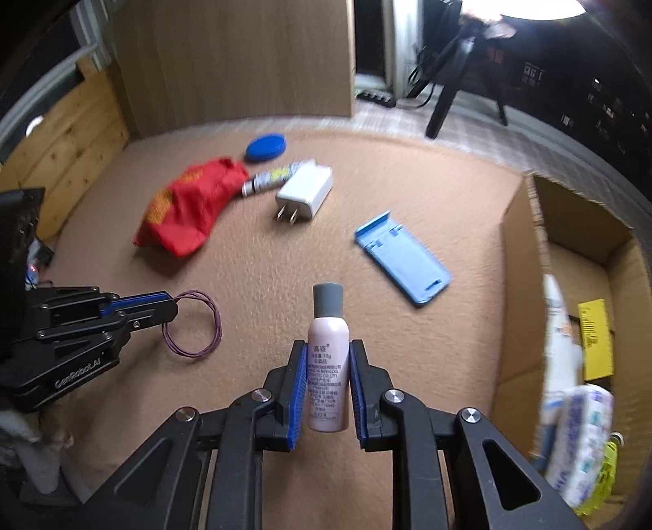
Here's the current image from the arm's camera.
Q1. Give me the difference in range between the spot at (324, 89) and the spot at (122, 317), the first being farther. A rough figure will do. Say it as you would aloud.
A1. One hundred fifty-six millimetres.

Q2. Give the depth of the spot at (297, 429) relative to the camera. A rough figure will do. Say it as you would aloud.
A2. Seventy-four millimetres.

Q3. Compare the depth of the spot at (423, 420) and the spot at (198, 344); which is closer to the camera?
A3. The spot at (423, 420).

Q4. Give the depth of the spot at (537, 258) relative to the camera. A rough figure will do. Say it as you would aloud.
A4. One hundred thirteen millimetres.

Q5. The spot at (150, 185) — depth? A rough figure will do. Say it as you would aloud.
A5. Three hundred millimetres.

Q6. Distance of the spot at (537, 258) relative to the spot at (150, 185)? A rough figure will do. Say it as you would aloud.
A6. Four hundred sixty-four millimetres.

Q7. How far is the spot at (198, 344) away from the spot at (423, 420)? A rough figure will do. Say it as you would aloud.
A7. One hundred seventy-two millimetres.

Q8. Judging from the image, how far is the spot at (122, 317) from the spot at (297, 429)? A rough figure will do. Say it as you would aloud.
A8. One hundred thirty millimetres.

